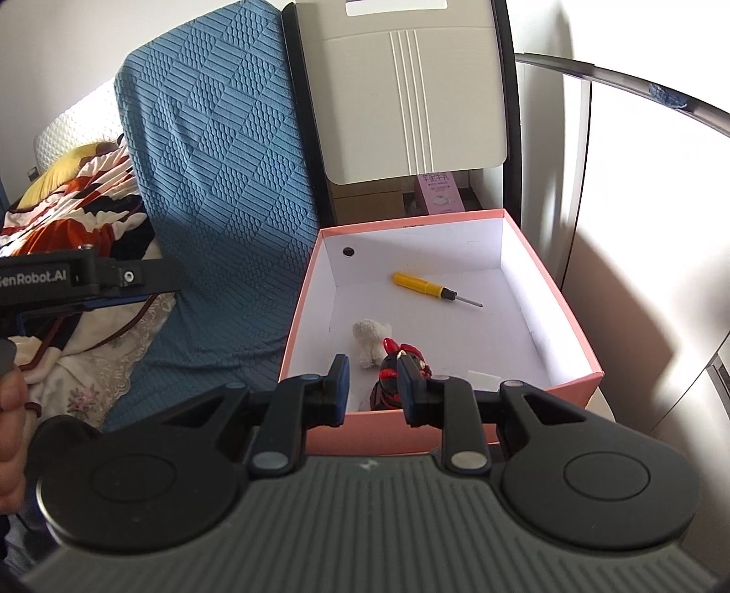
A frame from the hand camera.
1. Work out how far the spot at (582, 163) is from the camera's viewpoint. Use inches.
17.3 in
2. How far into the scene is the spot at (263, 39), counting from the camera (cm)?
37.7 cm
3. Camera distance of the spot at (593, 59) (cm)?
33.6 cm
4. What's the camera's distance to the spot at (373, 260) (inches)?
21.5 in
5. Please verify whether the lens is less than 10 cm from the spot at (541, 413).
Yes
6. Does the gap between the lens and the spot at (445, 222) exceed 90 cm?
No
